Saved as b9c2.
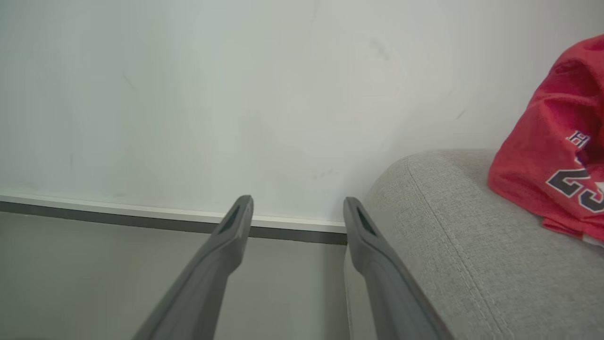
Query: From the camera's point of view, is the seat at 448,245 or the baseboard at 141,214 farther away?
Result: The baseboard, by depth.
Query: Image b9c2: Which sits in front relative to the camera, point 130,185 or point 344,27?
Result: Point 344,27 is closer to the camera.
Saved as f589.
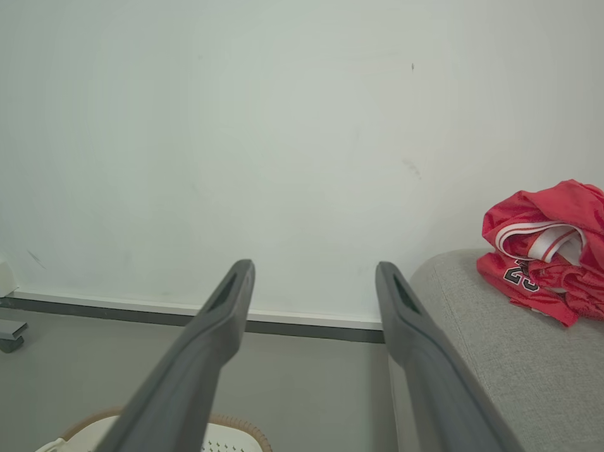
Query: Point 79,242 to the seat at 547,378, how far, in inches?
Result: About 35.8 inches.
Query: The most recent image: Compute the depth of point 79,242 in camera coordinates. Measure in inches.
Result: Approximately 29.6 inches.
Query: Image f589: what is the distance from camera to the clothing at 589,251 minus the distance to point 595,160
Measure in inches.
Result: Estimated -9.1 inches.
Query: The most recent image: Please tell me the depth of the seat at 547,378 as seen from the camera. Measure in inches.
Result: Maybe 9.4 inches.
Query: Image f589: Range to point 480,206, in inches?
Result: Point 480,206 sits about 22.4 inches away.
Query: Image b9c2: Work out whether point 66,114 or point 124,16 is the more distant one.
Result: Point 66,114 is the more distant one.
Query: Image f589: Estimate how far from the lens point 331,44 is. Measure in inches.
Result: 20.1 inches.
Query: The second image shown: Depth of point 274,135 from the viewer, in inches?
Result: The depth is 22.9 inches.
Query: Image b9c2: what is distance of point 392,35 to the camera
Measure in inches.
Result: 13.0 inches.
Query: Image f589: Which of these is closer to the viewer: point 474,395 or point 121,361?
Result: Should be point 474,395.
